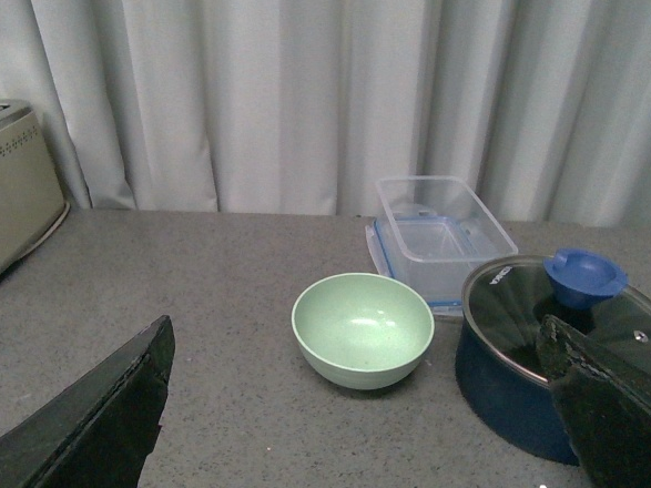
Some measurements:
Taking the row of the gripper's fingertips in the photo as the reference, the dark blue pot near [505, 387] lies below it.
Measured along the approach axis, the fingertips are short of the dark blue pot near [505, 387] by 16.2 centimetres.
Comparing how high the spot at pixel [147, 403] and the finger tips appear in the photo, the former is lower.
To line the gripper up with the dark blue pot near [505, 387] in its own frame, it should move 14.5 centimetres right and 21.4 centimetres down.
